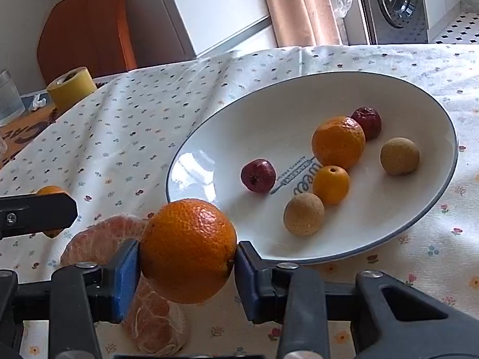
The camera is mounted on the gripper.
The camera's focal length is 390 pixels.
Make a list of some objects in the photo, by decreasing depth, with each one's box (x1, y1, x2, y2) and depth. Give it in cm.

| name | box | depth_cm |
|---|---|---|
| yellow tape roll | [47, 67, 97, 115] | 61.9 |
| white plate | [166, 72, 458, 262] | 33.2 |
| red grape | [241, 159, 277, 194] | 27.9 |
| red grape | [350, 107, 382, 141] | 27.7 |
| brown longan fruit | [380, 138, 421, 176] | 23.3 |
| brown longan fruit | [283, 193, 325, 237] | 22.7 |
| peeled pomelo segment | [61, 215, 188, 356] | 20.6 |

